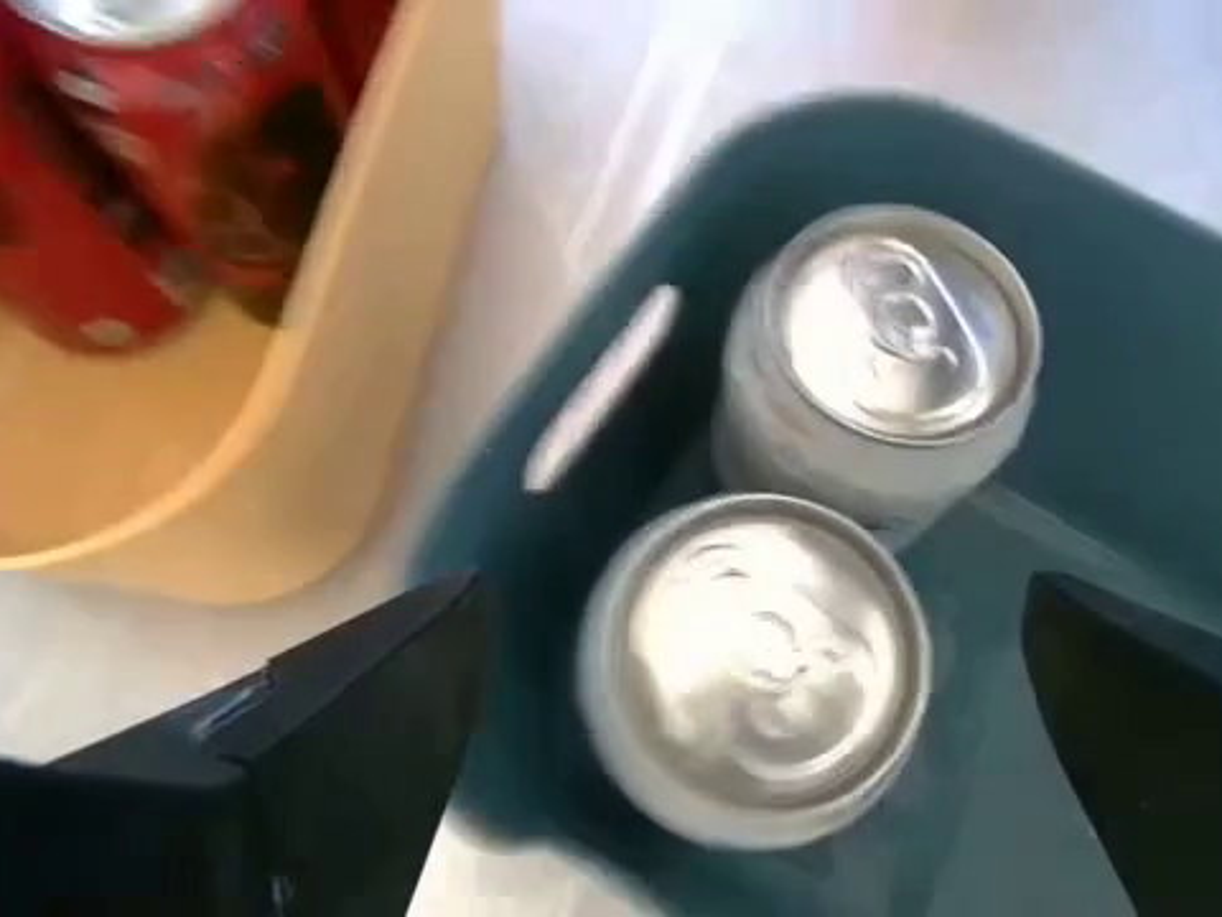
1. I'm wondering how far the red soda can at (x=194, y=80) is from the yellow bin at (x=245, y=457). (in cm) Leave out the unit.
10
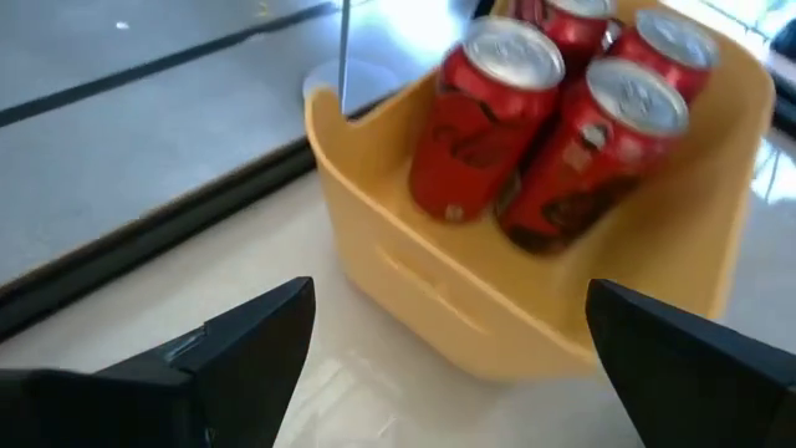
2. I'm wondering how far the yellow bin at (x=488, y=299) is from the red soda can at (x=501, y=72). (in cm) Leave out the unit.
11
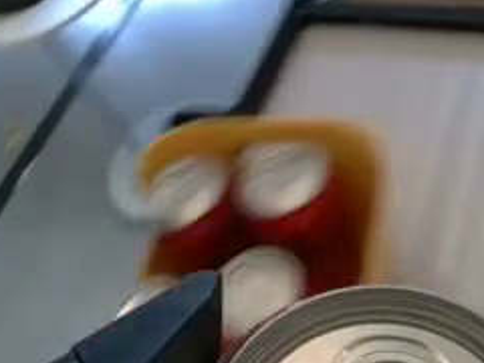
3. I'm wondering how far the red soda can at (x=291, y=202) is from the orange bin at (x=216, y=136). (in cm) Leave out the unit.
9
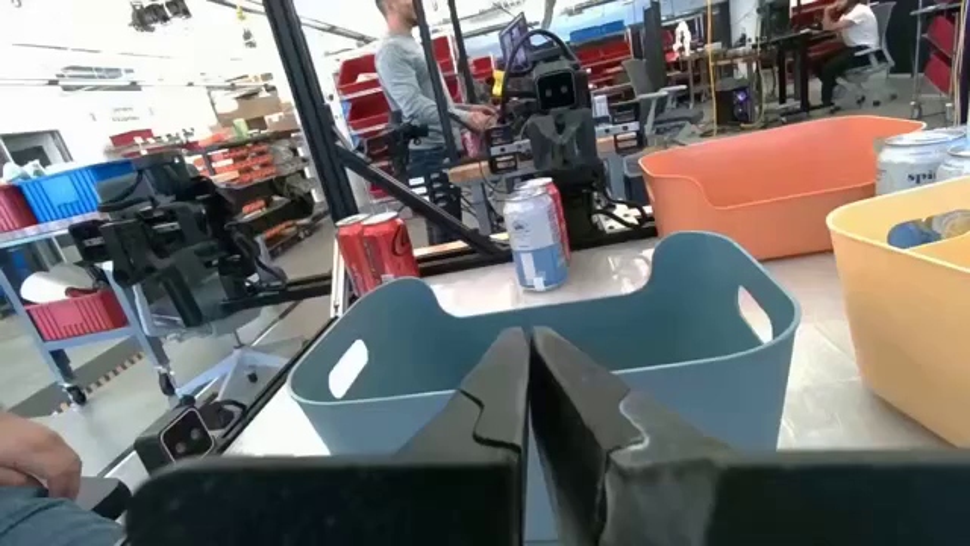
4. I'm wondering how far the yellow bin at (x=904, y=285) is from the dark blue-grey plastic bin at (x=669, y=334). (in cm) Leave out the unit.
16
